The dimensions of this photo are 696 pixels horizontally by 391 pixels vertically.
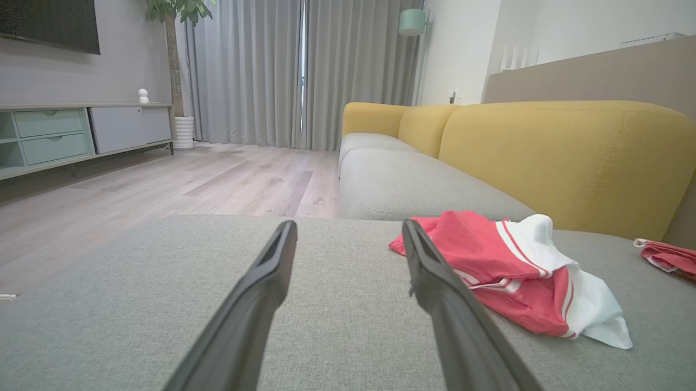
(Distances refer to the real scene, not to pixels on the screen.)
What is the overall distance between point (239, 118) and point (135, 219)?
2677mm

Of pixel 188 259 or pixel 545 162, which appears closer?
pixel 188 259

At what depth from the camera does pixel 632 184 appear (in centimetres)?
64.2

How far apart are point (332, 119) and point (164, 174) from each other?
2.242 meters

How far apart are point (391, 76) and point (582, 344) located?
12.368 feet

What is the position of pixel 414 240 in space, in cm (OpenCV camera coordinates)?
(2.3, 1.2, 9.3)

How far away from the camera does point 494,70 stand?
5.773 feet

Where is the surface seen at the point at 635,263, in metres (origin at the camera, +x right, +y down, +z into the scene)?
(0.487, 0.095, 0.424)

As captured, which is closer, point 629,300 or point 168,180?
point 629,300

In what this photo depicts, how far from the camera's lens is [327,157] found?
3.279 metres

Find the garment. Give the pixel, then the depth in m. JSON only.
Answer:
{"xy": [505, 271], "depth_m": 0.280}

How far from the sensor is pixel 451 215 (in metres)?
0.334

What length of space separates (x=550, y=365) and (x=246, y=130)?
3954 millimetres

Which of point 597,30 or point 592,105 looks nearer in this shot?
point 592,105

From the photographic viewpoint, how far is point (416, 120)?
2.224 m

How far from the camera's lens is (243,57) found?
335.9cm

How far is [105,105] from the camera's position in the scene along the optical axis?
5.881 ft

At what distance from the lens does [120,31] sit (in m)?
2.261
